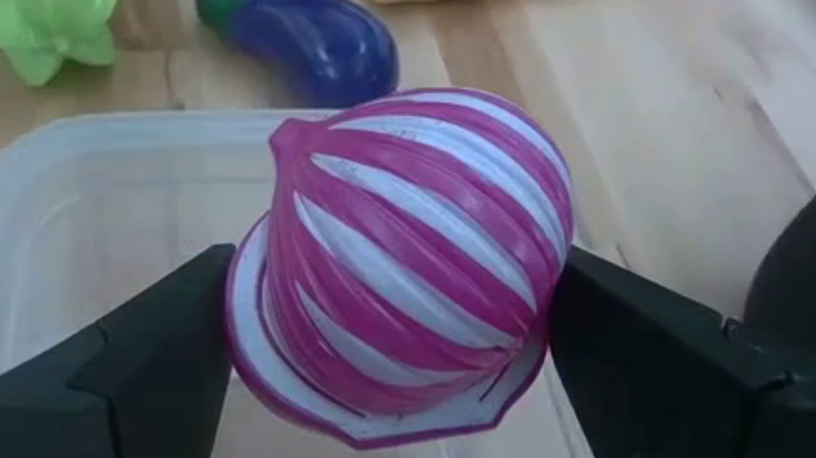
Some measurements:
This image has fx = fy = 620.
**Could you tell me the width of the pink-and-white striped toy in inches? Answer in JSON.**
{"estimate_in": 1.7}

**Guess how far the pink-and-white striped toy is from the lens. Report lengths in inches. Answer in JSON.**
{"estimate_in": 3.1}

